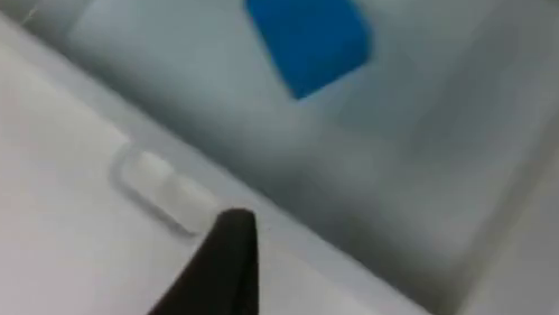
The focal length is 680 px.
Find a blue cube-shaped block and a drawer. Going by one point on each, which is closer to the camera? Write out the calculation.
Blue cube-shaped block: at (315, 33), depth ≈ 33.2 cm
Drawer: at (392, 176), depth ≈ 36.5 cm
Comparison: 33.2 < 36.5
Answer: blue cube-shaped block
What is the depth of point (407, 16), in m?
0.40
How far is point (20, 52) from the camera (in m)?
0.39
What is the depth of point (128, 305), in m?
0.35
